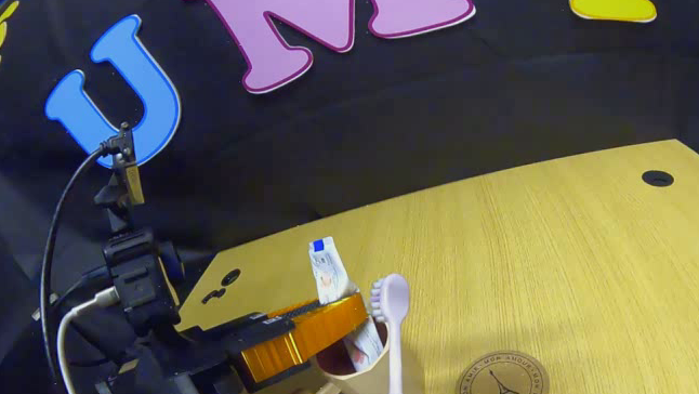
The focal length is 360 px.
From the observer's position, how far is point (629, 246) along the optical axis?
1.042 ft

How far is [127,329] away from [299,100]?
835 millimetres

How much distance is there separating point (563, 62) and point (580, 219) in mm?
284

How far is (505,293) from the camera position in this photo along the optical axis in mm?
355

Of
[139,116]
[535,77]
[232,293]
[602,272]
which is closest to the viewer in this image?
[602,272]

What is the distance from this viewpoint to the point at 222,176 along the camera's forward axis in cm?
66.5

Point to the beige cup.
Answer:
(365, 382)

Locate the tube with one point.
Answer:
[333,279]

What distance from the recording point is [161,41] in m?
0.48

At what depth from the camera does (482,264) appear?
0.42 metres

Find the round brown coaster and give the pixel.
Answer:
[503, 389]

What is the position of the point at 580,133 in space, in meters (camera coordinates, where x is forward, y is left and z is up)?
(0.511, -0.394, 0.151)

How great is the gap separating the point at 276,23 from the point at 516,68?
1.203ft

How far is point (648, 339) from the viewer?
8.13 inches

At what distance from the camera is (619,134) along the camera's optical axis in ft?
1.60

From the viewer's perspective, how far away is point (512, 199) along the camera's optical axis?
51.6 cm

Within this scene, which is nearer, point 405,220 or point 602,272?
point 602,272

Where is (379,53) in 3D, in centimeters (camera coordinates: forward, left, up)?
(49.2, -3.9, 25.1)

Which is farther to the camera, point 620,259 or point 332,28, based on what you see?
point 332,28

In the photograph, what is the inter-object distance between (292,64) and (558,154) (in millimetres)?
480
